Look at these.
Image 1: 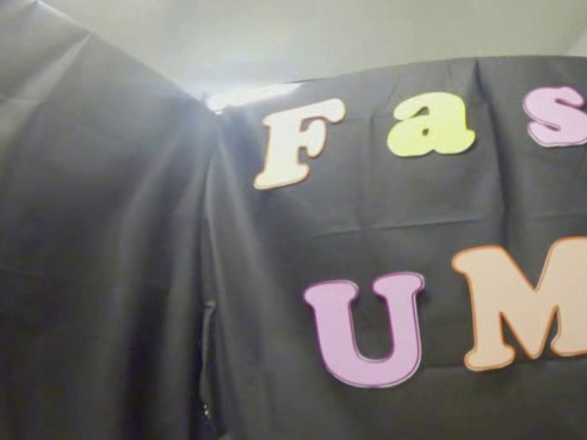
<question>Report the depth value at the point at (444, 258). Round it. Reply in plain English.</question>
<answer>From where the picture was taken, the point at (444, 258) is about 82 centimeters away.</answer>
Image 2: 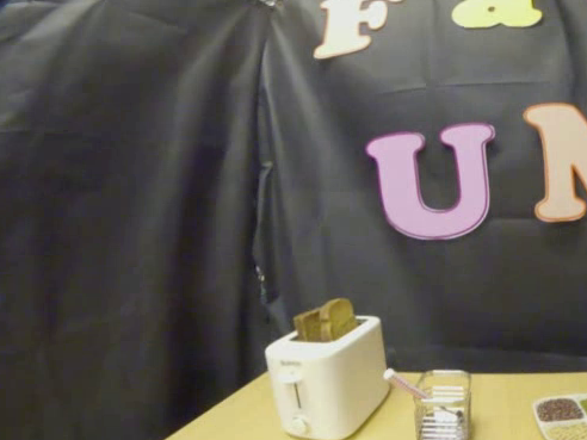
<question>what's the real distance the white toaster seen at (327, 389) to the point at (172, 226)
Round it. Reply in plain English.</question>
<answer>The point at (172, 226) lies at a distance from the white toaster seen at (327, 389) of about 53 centimeters.</answer>
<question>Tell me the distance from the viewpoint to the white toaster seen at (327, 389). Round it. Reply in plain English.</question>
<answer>The z-distance from the camera to the white toaster seen at (327, 389) is 45 centimeters.</answer>
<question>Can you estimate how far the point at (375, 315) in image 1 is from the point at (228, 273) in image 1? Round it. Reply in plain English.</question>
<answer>From the point at (228, 273) in image 1 to the point at (375, 315) in image 1 it is 40 centimeters.</answer>
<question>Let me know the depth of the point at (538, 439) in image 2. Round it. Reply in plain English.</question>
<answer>The point at (538, 439) in image 2 lies at roughly 35 centimeters from the camera.</answer>
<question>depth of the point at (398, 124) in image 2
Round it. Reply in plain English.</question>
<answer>The depth of the point at (398, 124) in image 2 is 86 centimeters.</answer>
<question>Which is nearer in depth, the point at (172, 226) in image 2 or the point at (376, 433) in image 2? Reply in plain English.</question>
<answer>When the point at (172, 226) in image 2 and the point at (376, 433) in image 2 are compared by distance to the camera, the closer is the point at (376, 433) in image 2.</answer>
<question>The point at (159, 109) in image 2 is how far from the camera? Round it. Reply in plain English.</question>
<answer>From the look of it, the point at (159, 109) in image 2 is 83 centimeters from the camera.</answer>
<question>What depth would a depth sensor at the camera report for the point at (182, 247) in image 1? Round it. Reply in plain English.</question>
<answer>Seen from the camera, the point at (182, 247) in image 1 lies at a depth of 103 centimeters.</answer>
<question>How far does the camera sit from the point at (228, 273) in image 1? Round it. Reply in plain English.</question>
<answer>The distance from the camera to the point at (228, 273) in image 1 comes out to 100 centimeters.</answer>
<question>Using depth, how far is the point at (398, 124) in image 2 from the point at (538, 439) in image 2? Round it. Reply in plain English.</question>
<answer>From the point at (398, 124) in image 2 to the point at (538, 439) in image 2 it is 77 centimeters.</answer>
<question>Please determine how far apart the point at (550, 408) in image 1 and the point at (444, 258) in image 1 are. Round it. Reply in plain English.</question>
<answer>Between the point at (550, 408) in image 1 and the point at (444, 258) in image 1, the distance is 46 centimeters.</answer>
